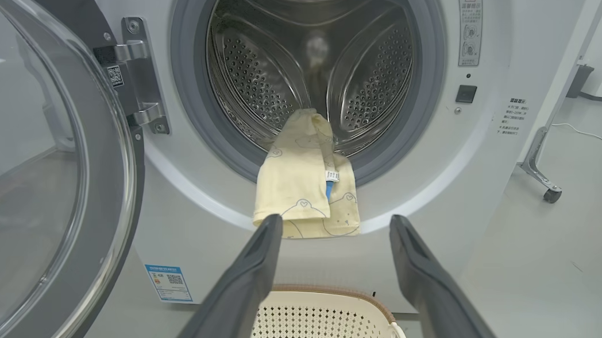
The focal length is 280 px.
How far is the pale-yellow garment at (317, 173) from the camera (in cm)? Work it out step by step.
True span ≈ 13.8 cm
Opposite edges: (258, 173), (352, 173)
Span in pixels = 352 - 258 = 94 px
Distance = focal length · true span / span in pixels = 280 · 13.8 / 94 = 41.1 cm
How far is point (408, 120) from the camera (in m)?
0.381
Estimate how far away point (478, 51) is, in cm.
33.3
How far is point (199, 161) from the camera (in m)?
0.410
